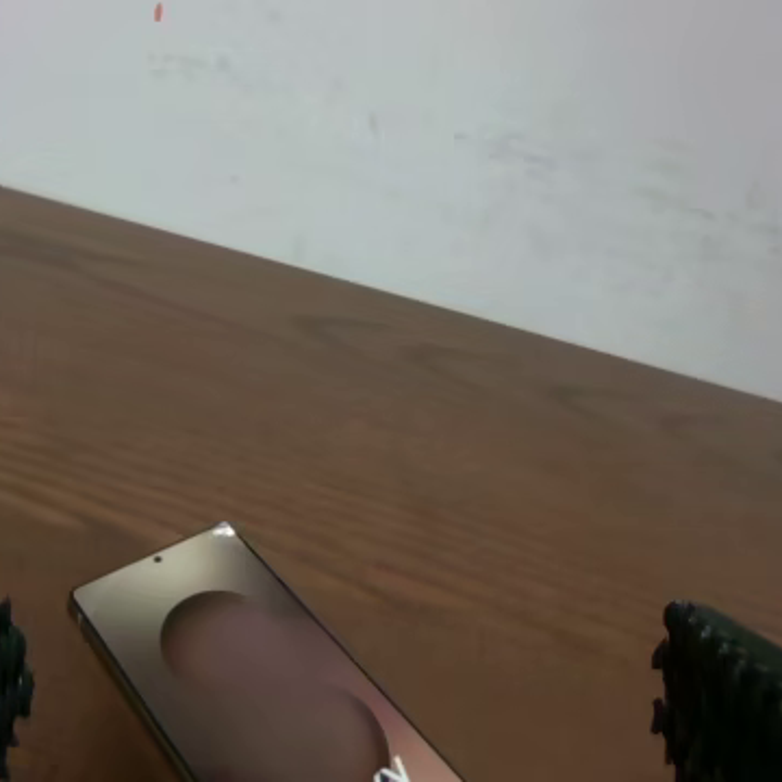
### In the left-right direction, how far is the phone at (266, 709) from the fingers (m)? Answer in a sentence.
The sideways correction needed to align the end effector with the phone at (266, 709) is 0.032 m to the left.

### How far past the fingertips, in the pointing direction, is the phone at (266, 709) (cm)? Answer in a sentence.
The axial distance from the jaws to the phone at (266, 709) is 10.5 cm.

